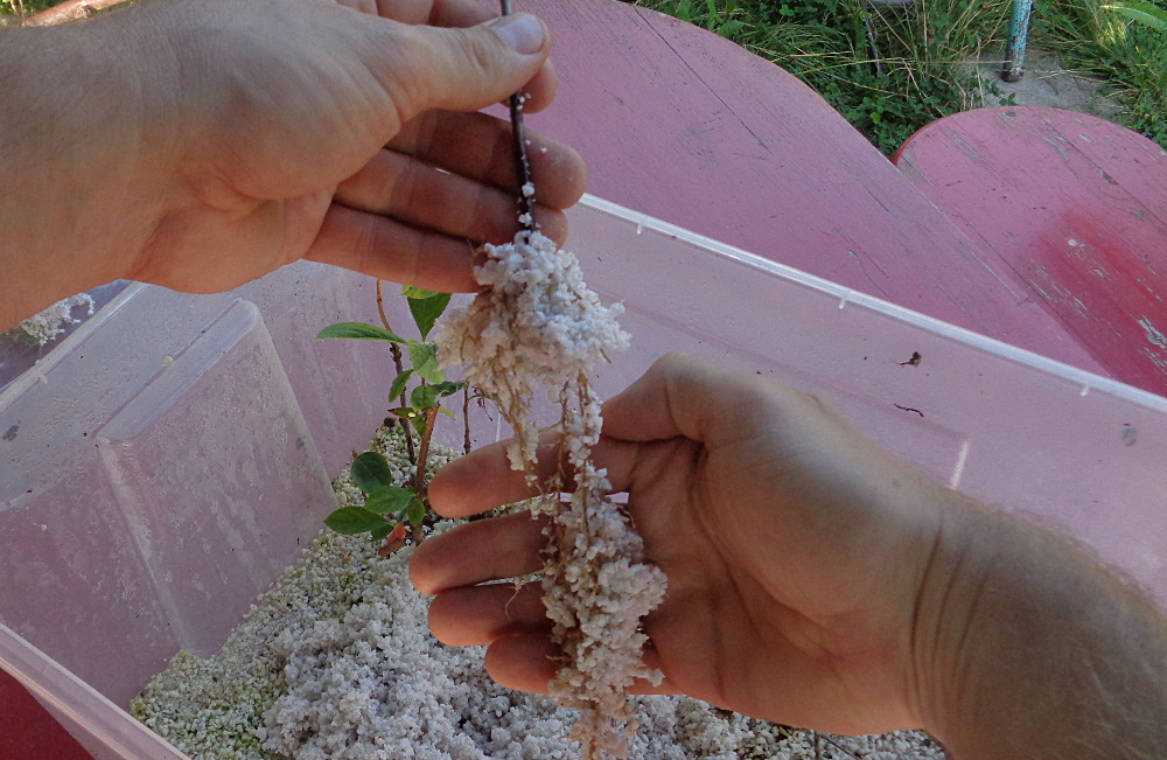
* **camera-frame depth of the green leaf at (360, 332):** 54.9 centimetres.
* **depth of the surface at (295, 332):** 67.4 centimetres.
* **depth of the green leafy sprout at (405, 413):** 61.4 centimetres.
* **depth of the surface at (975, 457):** 63.0 centimetres.
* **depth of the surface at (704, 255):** 64.3 centimetres.
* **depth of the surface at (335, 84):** 46.1 centimetres.
